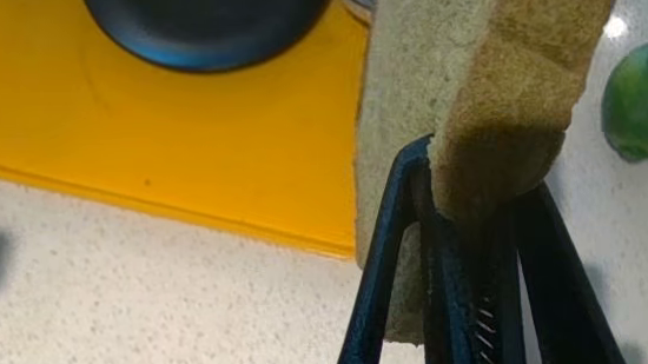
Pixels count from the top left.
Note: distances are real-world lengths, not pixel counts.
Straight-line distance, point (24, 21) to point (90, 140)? approximately 4.7 inches
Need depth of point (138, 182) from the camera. approximately 22.7 inches
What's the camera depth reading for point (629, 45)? approximately 23.2 inches
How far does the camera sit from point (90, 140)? approximately 23.1 inches
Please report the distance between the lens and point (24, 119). approximately 23.5 inches
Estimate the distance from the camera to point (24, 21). approximately 24.5 inches
